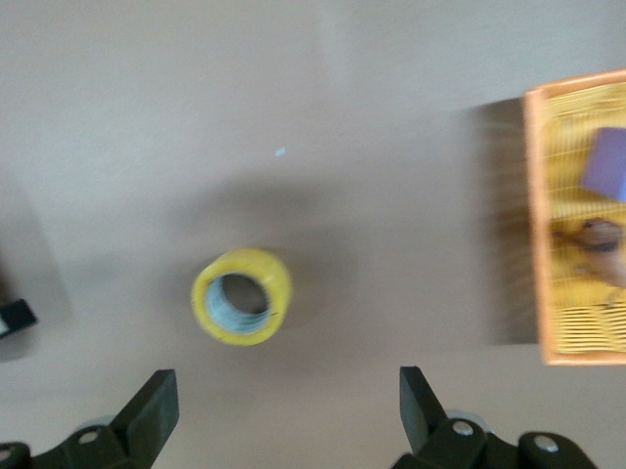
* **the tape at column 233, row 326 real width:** 11.7 cm
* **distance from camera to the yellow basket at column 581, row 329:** 40.7 cm
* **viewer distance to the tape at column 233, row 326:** 47.3 cm
